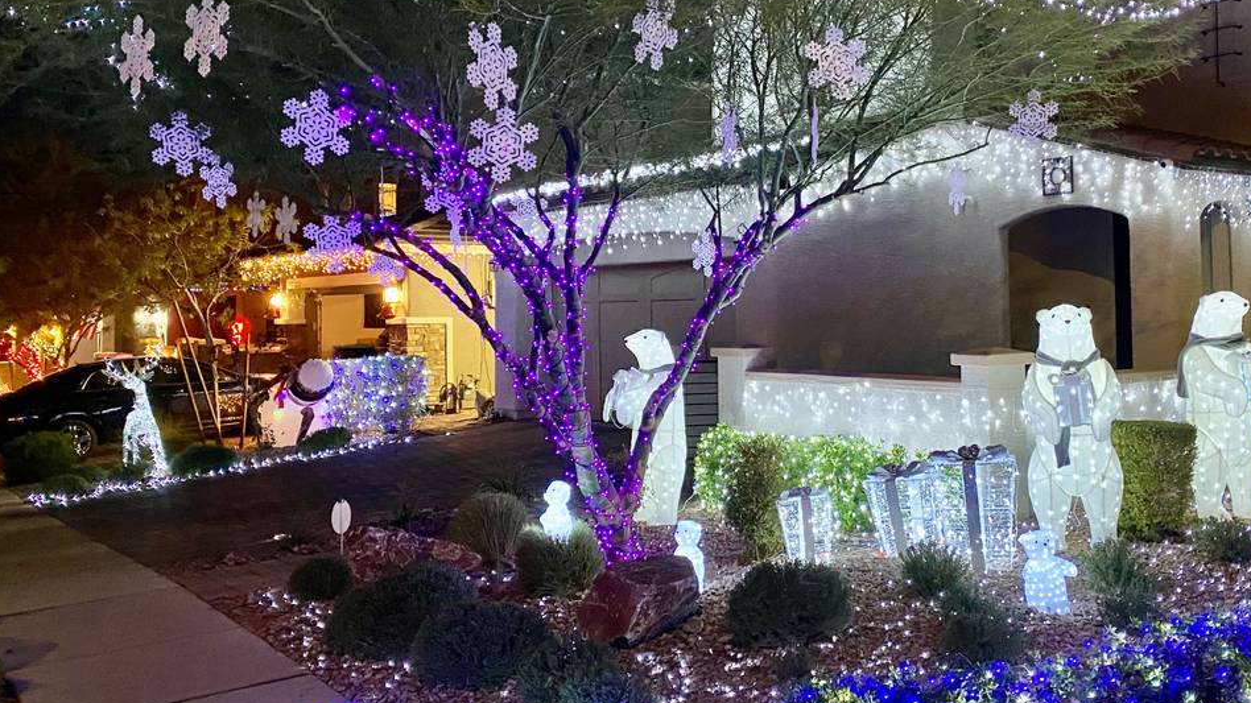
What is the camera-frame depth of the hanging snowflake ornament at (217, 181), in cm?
866.4
